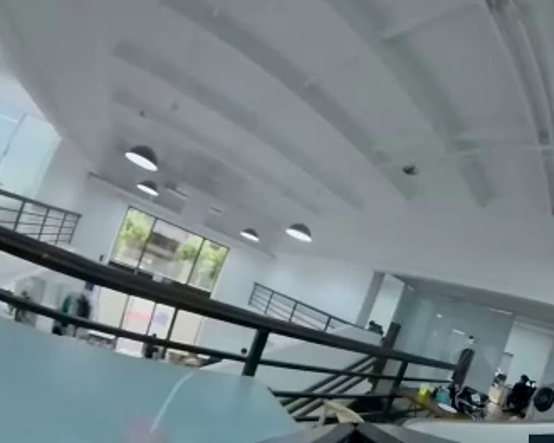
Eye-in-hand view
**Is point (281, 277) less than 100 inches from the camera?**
No

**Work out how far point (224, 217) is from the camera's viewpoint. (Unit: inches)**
313.2 inches

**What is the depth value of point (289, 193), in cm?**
685.4 centimetres

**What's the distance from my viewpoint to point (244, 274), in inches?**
304.9 inches

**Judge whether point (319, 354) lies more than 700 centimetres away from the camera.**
No

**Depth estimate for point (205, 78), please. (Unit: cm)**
443.2 centimetres

